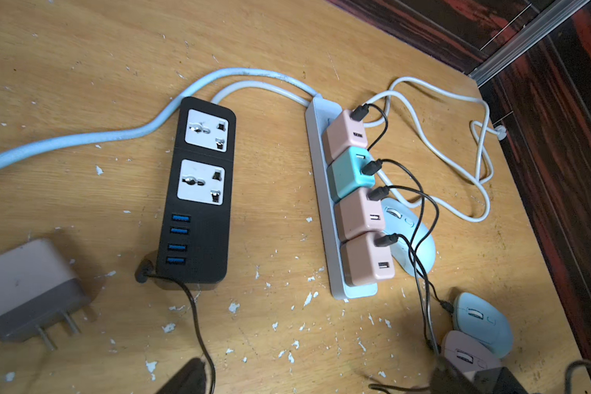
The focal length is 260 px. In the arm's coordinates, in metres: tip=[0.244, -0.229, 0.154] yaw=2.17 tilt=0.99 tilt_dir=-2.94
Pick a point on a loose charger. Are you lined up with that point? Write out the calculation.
Loose charger: at (22, 288)
Where the gripper would land, going straight down: (221, 355)
Gap right in the picture ≈ -0.124 m
Gap up in the picture ≈ 0.037 m
Picture right, in the arm's axes = (cos(yaw), sin(yaw)) = (cos(2.17), sin(2.17)) = (-0.564, 0.826)
Picture up, in the arm's axes = (-sin(yaw), cos(yaw)) = (-0.826, -0.564)
Move = gap right × picture right + gap up × picture up = -0.124 × (-0.564, 0.826) + 0.037 × (-0.826, -0.564) = (0.039, -0.123) m
New position = tip + move = (0.244, -0.229) + (0.039, -0.123) = (0.283, -0.352) m
Length of the move = √(0.039² + (-0.123)²) = 0.129 m
Lined up (within 0.02 m)? 0.129 ≥ 0.02, so no
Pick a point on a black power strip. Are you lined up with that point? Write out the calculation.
Black power strip: at (200, 187)
Where the gripper would land, going straight down: (221, 355)
Gap right in the picture ≈ -0.040 m
Gap up in the picture ≈ 0.119 m
Picture right, in the arm's axes = (cos(yaw), sin(yaw)) = (cos(2.17), sin(2.17)) = (-0.564, 0.826)
Picture up, in the arm's axes = (-sin(yaw), cos(yaw)) = (-0.826, -0.564)
Move = gap right × picture right + gap up × picture up = -0.040 × (-0.564, 0.826) + 0.119 × (-0.826, -0.564) = (-0.076, -0.100) m
New position = tip + move = (0.244, -0.229) + (-0.076, -0.100) = (0.168, -0.329) m
Length of the move = √((-0.076)² + (-0.100)²) = 0.126 m
Lined up (within 0.02 m)? 0.126 ≥ 0.02, so no
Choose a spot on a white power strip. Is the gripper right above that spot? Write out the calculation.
White power strip: at (324, 194)
Where the gripper would land, going straight down: (221, 355)
Gap right in the picture ≈ 0.085 m
Gap up in the picture ≈ 0.148 m
Picture right, in the arm's axes = (cos(yaw), sin(yaw)) = (cos(2.17), sin(2.17)) = (-0.564, 0.826)
Picture up, in the arm's axes = (-sin(yaw), cos(yaw)) = (-0.826, -0.564)
Move = gap right × picture right + gap up × picture up = 0.085 × (-0.564, 0.826) + 0.148 × (-0.826, -0.564) = (-0.170, -0.013) m
New position = tip + move = (0.244, -0.229) + (-0.170, -0.013) = (0.074, -0.242) m
Length of the move = √((-0.170)² + (-0.013)²) = 0.170 m
Lined up (within 0.02 m)? 0.170 ≥ 0.02, so no
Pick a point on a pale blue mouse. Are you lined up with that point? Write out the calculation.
Pale blue mouse: at (484, 320)
Where the gripper would land, going straight down: (221, 355)
Gap right in the picture ≈ 0.316 m
Gap up in the picture ≈ 0.032 m
Picture right, in the arm's axes = (cos(yaw), sin(yaw)) = (cos(2.17), sin(2.17)) = (-0.564, 0.826)
Picture up, in the arm's axes = (-sin(yaw), cos(yaw)) = (-0.826, -0.564)
Move = gap right × picture right + gap up × picture up = 0.316 × (-0.564, 0.826) + 0.032 × (-0.826, -0.564) = (-0.205, 0.243) m
New position = tip + move = (0.244, -0.229) + (-0.205, 0.243) = (0.039, 0.014) m
Length of the move = √((-0.205)² + 0.243²) = 0.318 m
Lined up (within 0.02 m)? 0.318 ≥ 0.02, so no
